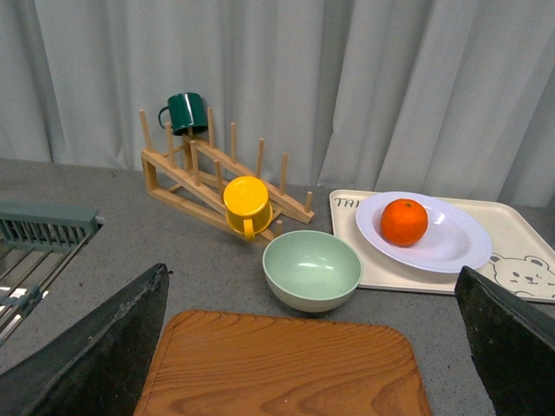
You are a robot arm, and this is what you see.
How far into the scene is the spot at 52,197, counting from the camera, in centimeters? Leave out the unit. 69
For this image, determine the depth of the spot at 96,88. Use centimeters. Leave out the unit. 69
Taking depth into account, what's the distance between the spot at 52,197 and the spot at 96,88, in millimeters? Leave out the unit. 235
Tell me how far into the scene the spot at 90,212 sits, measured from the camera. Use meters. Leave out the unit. 0.63
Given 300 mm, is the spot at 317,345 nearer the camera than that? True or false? false
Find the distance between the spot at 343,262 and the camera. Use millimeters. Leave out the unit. 508
